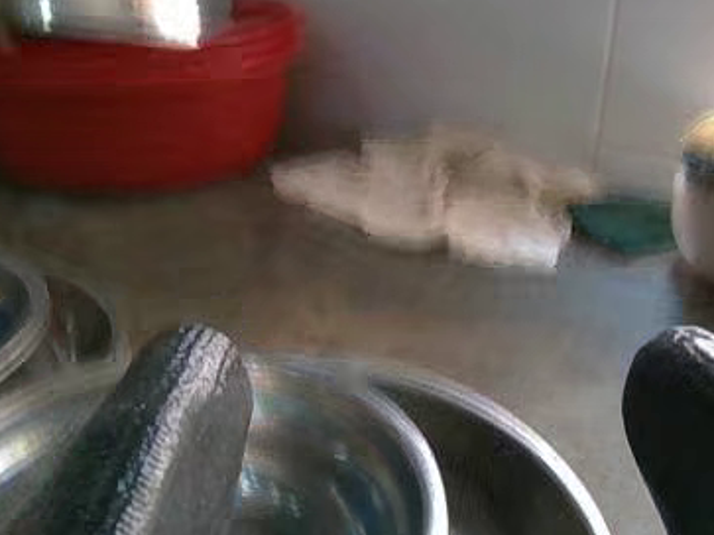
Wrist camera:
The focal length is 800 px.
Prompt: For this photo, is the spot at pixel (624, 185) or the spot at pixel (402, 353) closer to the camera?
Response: the spot at pixel (402, 353)

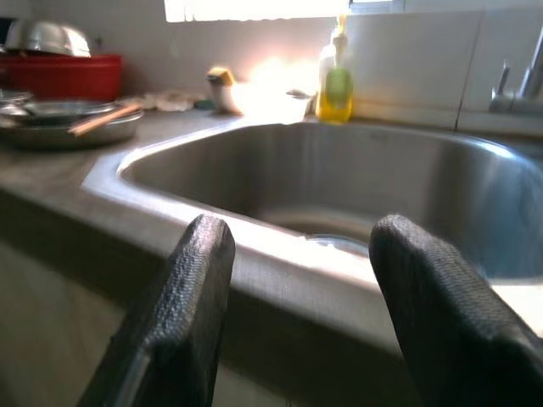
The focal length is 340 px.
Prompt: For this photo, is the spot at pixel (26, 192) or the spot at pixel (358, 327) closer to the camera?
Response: the spot at pixel (358, 327)

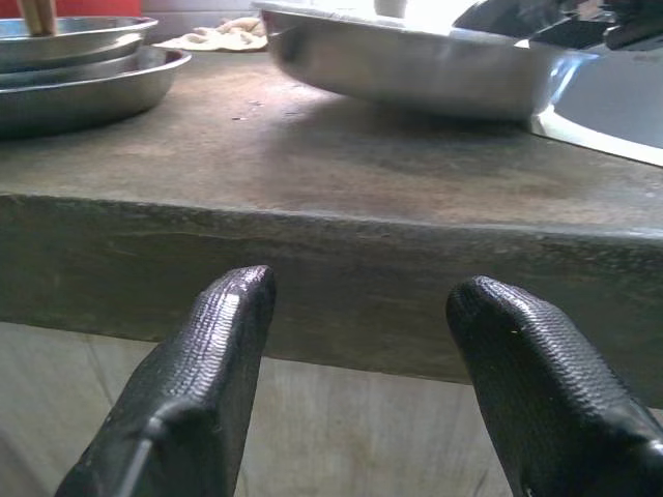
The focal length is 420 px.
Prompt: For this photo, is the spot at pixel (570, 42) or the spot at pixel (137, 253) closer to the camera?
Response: the spot at pixel (137, 253)

